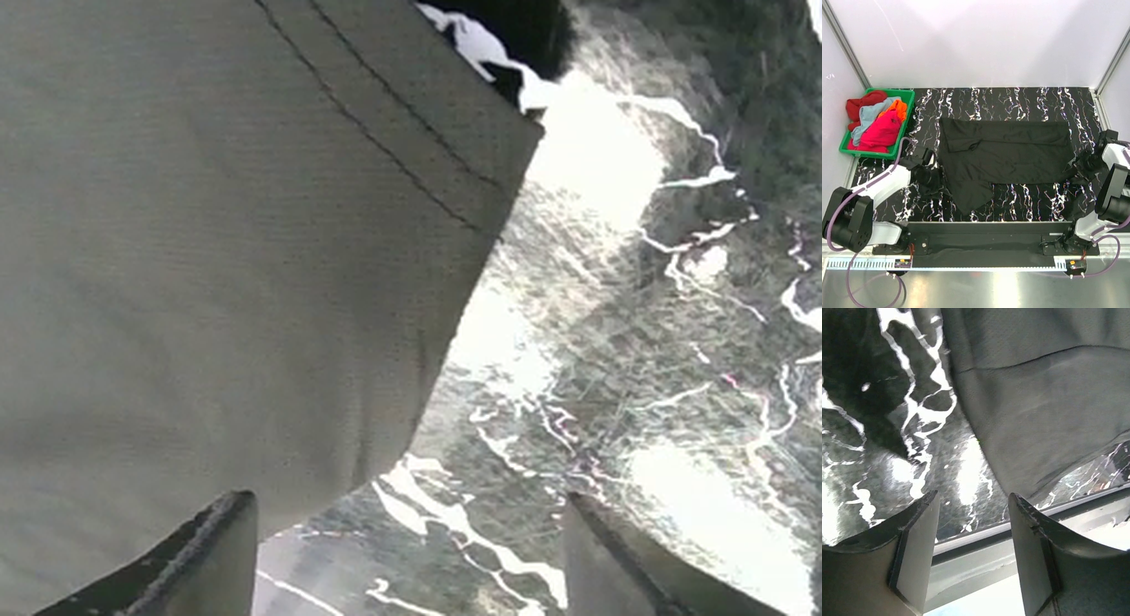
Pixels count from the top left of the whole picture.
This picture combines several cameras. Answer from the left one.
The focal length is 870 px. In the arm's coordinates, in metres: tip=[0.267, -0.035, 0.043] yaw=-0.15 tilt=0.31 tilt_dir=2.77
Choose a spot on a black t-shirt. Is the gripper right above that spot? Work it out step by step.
Black t-shirt: pixel (31, 189)
Spot straight below the gripper: (461, 367)
Gap right in the image ~ -0.088 m
Gap up in the image ~ 0.027 m
Image right, in the arm's axes = (cos(yaw), sin(yaw)) = (cos(-0.15), sin(-0.15)) = (0.989, -0.149)
Image up, in the arm's axes = (-sin(yaw), cos(yaw)) = (0.149, 0.989)
Move = gap right * image right + gap up * image up = -0.088 * (0.989, -0.149) + 0.027 * (0.149, 0.989) = (-0.083, 0.040) m
Target = tip + move = (0.267, -0.035) + (-0.083, 0.040) = (0.184, 0.005) m
Distance to move = sqrt((-0.083)**2 + 0.040**2) = 0.092 m
Lined up (within 0.02 m)? 0.092 >= 0.02, so no
